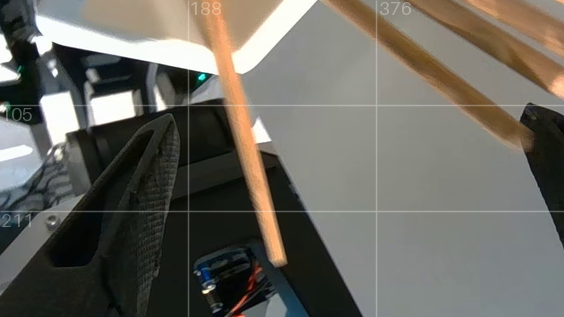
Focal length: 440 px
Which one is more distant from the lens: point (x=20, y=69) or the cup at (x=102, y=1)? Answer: point (x=20, y=69)
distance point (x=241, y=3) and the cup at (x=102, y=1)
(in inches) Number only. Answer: 1.9
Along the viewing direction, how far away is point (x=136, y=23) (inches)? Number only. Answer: 5.1
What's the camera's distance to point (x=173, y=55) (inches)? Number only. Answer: 5.9
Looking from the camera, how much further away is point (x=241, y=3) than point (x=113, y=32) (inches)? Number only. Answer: 0.9
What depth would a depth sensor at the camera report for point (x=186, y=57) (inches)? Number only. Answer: 6.0
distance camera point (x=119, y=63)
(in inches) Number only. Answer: 26.5
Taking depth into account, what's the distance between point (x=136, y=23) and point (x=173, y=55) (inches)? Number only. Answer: 0.8
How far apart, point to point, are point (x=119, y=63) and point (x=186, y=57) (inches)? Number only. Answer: 22.7
